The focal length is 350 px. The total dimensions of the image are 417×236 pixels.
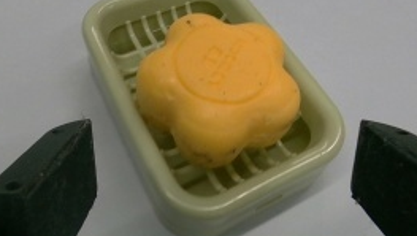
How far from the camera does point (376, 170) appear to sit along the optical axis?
3.52 inches

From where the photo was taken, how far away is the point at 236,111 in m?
0.13

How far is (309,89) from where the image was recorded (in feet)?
0.51

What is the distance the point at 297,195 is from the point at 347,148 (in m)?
0.04

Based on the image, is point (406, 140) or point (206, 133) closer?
point (406, 140)

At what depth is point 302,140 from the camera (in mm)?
156

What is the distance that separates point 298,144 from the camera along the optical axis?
156 millimetres

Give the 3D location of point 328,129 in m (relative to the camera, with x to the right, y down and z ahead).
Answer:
(0.050, 0.005, 0.146)

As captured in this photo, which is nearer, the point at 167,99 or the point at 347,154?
the point at 167,99

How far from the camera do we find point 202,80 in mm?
131

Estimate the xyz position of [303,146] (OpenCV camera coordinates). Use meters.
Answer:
(0.042, 0.013, 0.155)

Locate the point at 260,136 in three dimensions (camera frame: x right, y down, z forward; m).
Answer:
(0.020, 0.008, 0.136)

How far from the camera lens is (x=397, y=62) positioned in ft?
0.69

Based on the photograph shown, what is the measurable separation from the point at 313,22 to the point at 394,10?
0.06 meters

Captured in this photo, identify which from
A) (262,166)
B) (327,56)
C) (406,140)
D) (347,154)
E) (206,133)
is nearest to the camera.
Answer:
(406,140)

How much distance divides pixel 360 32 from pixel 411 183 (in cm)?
16.6

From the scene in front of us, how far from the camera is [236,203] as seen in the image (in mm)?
126

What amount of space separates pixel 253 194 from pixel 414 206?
0.194ft

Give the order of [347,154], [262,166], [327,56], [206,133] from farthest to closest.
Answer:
1. [327,56]
2. [347,154]
3. [262,166]
4. [206,133]

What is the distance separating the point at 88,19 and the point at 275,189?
115 millimetres

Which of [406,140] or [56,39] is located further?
[56,39]

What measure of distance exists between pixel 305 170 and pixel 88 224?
3.69 inches

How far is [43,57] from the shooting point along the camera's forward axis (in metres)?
0.19
